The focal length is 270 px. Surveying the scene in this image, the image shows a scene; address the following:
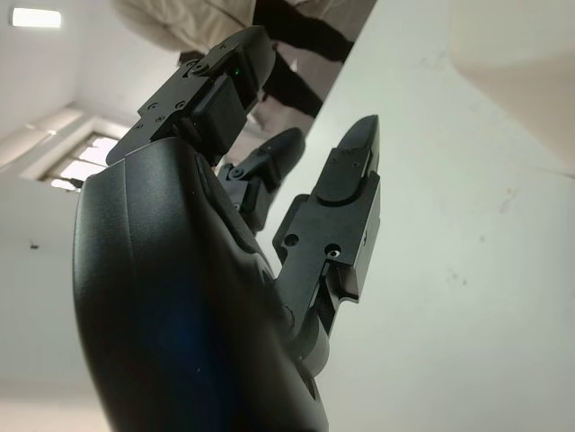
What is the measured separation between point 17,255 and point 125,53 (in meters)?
2.487

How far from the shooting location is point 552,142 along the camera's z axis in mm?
132

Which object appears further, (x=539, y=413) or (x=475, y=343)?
(x=475, y=343)

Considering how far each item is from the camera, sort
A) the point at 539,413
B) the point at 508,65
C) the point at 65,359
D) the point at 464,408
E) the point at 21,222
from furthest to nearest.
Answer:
the point at 21,222, the point at 65,359, the point at 464,408, the point at 539,413, the point at 508,65

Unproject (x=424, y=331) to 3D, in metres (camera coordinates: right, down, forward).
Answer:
(0.135, 0.114, 0.249)

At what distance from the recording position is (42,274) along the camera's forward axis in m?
1.882

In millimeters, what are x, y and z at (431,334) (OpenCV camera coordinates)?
(138, 114, 243)

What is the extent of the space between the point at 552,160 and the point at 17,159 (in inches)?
152.04

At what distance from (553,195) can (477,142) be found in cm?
8.1

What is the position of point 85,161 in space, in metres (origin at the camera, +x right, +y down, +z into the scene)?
(-2.510, -0.612, 3.424)

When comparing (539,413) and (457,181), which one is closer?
(539,413)

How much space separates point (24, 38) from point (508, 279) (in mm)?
3881

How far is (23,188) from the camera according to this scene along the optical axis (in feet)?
7.485

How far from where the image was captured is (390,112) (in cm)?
36.1

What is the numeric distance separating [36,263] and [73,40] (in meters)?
2.504

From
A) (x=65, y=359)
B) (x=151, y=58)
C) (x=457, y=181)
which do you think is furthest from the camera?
(x=151, y=58)

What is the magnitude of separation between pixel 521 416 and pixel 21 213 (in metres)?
2.994

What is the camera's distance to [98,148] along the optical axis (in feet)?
12.016

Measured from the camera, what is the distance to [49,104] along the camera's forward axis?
3.192 m

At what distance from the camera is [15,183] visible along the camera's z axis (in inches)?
89.43

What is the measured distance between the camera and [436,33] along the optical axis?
1.089 ft

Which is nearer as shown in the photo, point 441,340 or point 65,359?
point 441,340

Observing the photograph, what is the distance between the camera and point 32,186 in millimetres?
2332
